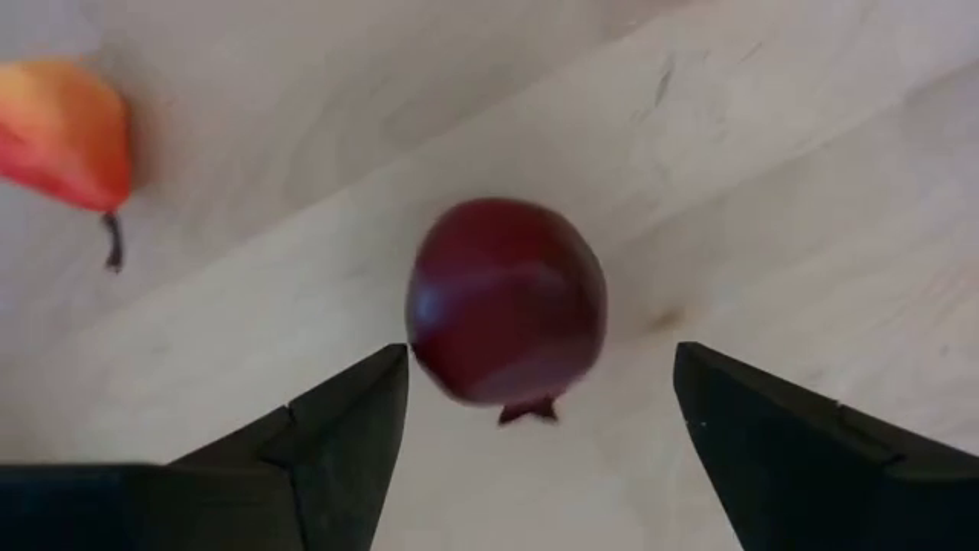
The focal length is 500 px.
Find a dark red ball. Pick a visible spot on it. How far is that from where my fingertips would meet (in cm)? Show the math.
Where the fingertips would meet: pixel (539, 363), depth ≈ 10.9 cm
Dark red ball: pixel (508, 300), depth ≈ 10.2 cm
Forward = object depth - fingertip depth = 10.2 - 10.9 = -0.7 cm
Right of the fingertips ≈ -0.7 cm
Down from the fingertips ≈ -1.4 cm
Total distance = √(forward² + right² + down²) = √((-0.7)² + (-0.7)² + (-1.4)²) = 1.7 cm
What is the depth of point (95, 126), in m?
0.118
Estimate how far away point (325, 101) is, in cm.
12.9
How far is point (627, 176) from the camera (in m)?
0.132
